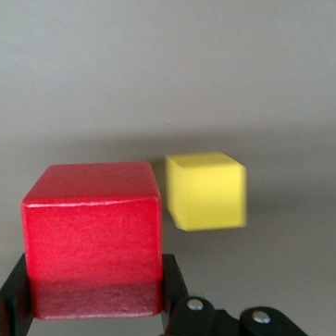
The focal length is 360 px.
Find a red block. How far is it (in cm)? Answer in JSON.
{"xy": [91, 229], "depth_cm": 12.7}
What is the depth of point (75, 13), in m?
0.285
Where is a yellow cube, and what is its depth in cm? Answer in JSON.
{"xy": [207, 189], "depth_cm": 24.8}
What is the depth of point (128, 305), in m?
0.133
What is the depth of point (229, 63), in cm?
29.7
